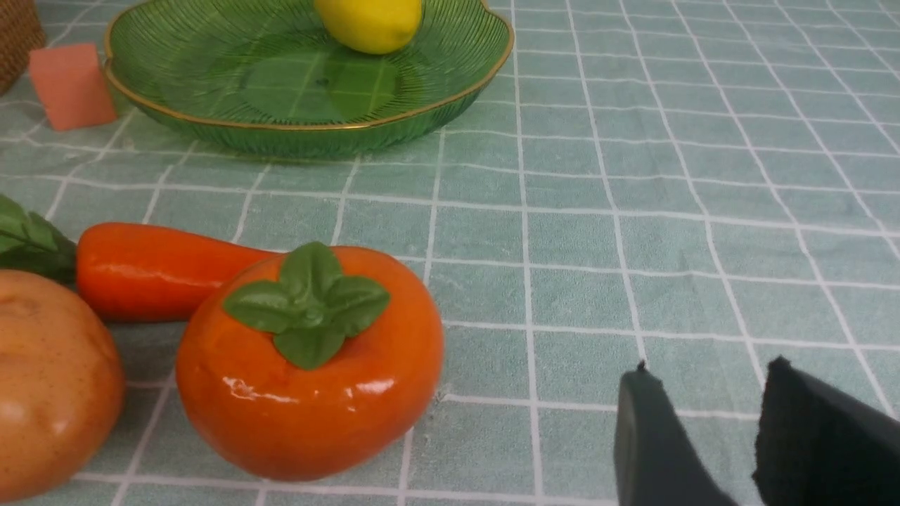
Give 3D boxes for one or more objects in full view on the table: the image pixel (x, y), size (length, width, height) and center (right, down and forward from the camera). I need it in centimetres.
1. orange persimmon: [307, 364]; [8.4, 6.9, 6.2]; [-4.4, 4.4, 22.2] cm

